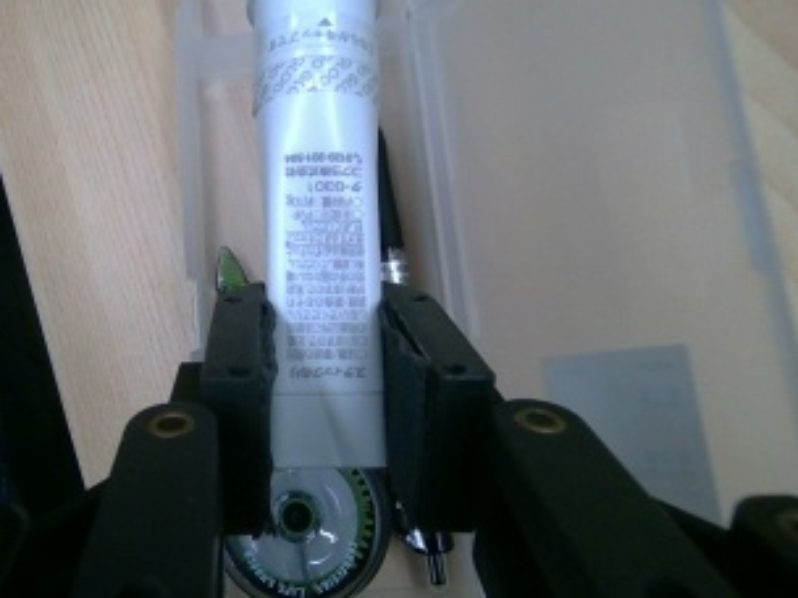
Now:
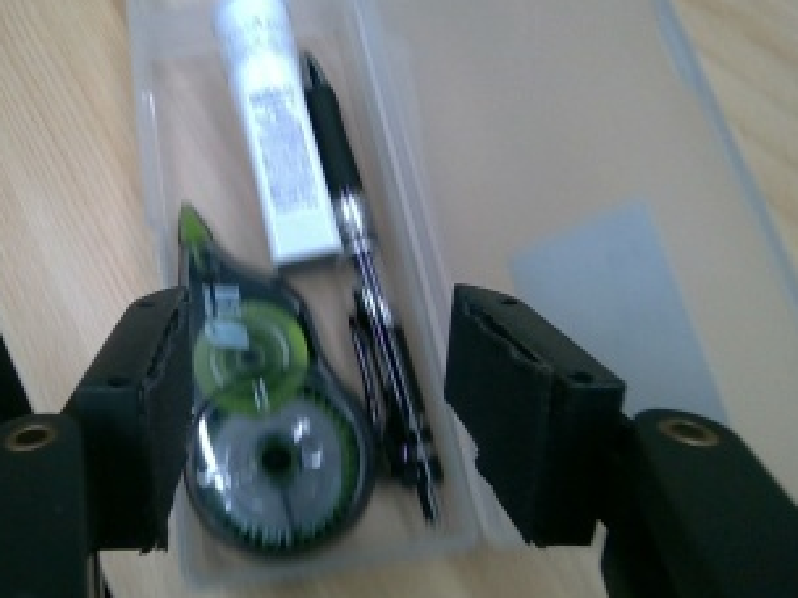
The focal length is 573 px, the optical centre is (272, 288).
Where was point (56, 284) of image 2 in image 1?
[96, 280]
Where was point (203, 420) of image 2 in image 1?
hidden
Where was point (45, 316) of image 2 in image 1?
[83, 310]
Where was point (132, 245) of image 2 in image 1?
[173, 253]
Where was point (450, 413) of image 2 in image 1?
hidden
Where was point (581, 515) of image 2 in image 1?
on the gripper
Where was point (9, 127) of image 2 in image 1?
[69, 108]
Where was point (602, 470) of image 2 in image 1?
on the gripper
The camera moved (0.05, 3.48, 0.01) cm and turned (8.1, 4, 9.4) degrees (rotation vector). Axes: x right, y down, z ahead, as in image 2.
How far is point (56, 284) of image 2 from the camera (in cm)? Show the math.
Same point in image 1: (96, 280)
Lens distortion: small
Without the rotation = (96, 280) rotated by (-8.1, -4, -9.4) degrees = (57, 395)
Disparity in y = 395 − 284 = 111 px
Pixels from centre = 395 − 288 = 107 px
Depth = (focal length × move down − pixels from centre × move ahead) / disparity = (573 × 3.48 − 107 × 0.01) / 111 = (1994.04 − 1.07) / 111 = 1992.97 / 111 = 18.0 cm
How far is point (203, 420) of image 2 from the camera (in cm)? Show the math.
Same point in image 1: hidden, so can't triangulate
Depth ≈ 14.8 cm
